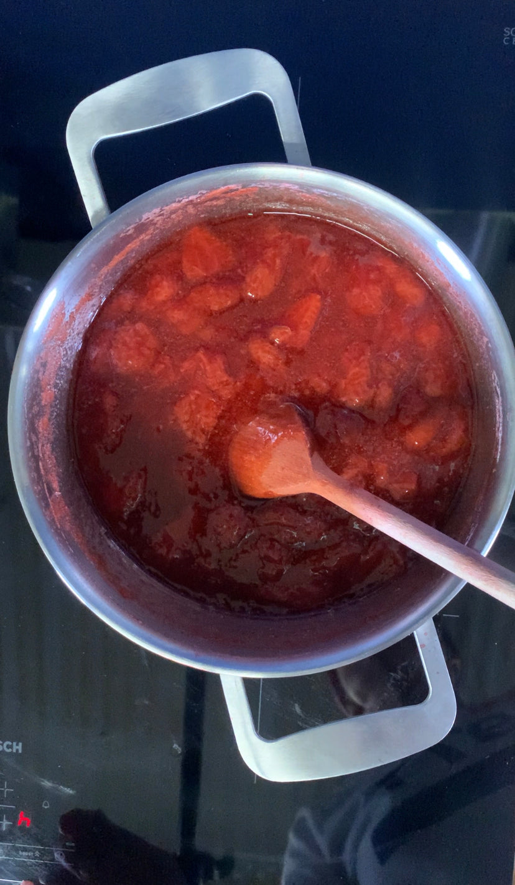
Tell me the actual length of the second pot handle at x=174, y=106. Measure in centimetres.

I make the second pot handle at x=174, y=106 about 9.9 cm.

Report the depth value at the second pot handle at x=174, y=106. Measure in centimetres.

It's about 37.3 cm away.

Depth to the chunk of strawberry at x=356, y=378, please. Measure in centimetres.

Close to 38.8 cm.

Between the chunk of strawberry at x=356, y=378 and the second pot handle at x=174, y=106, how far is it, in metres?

That's roughly 0.142 m.

